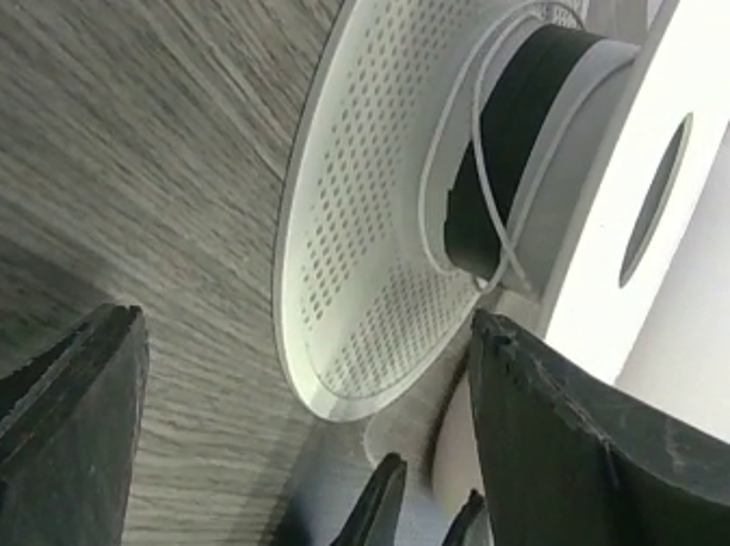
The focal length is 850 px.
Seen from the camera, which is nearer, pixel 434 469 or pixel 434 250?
pixel 434 250

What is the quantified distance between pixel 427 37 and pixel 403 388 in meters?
0.14

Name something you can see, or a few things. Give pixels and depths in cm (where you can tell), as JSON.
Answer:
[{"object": "cord", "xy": [486, 185]}, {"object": "spool", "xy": [410, 135], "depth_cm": 24.2}]

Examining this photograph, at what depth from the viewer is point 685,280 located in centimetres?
35.3

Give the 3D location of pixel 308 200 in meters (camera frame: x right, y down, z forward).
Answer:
(-0.013, -0.017, 0.200)

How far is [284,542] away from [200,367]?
11.2 cm

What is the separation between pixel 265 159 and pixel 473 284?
7.29 inches

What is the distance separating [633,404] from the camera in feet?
0.33

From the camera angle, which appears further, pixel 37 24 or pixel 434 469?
pixel 434 469

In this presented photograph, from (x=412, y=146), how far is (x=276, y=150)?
2.79 inches

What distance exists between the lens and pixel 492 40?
0.26 m

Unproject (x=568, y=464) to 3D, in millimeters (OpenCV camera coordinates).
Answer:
(22, 21, 94)

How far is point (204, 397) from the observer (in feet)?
0.65

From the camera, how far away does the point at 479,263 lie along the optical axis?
10.69 inches

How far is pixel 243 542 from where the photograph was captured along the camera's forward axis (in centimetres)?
24.9

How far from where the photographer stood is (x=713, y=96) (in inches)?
10.01

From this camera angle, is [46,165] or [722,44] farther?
[722,44]

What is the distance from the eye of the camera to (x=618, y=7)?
38.7 centimetres
